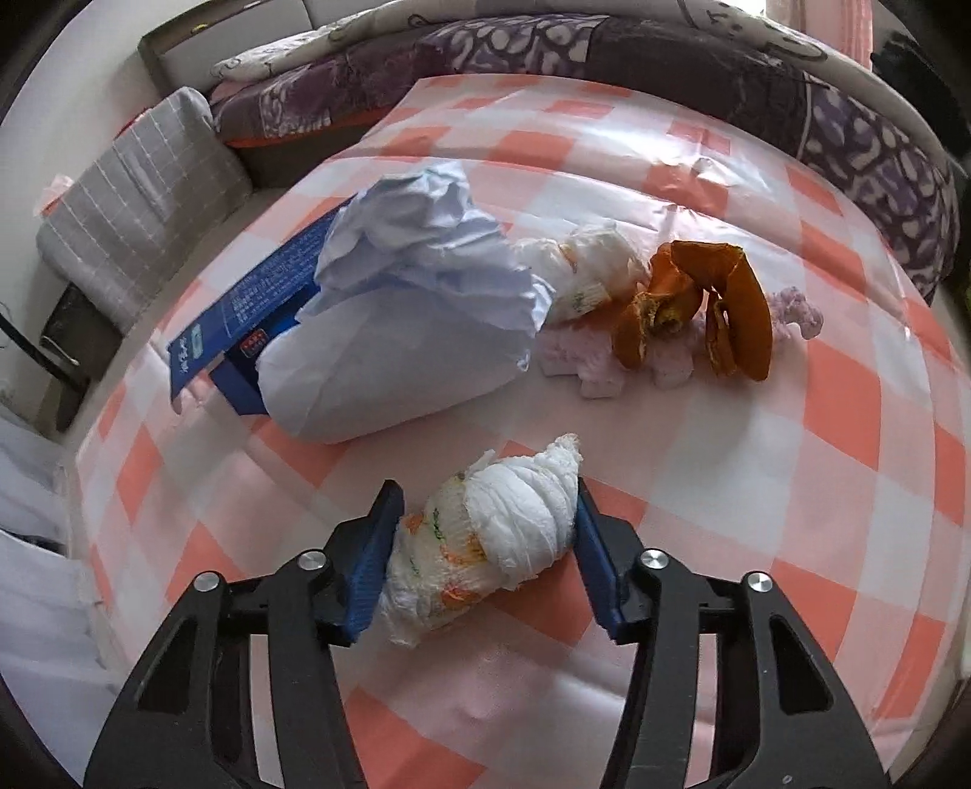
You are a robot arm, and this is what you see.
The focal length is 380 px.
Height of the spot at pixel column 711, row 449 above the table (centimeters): 0.0
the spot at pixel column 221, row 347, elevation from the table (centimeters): 3.6
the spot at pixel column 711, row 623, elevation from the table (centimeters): 4.5
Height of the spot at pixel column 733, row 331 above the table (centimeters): 2.1
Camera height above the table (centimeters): 13.0
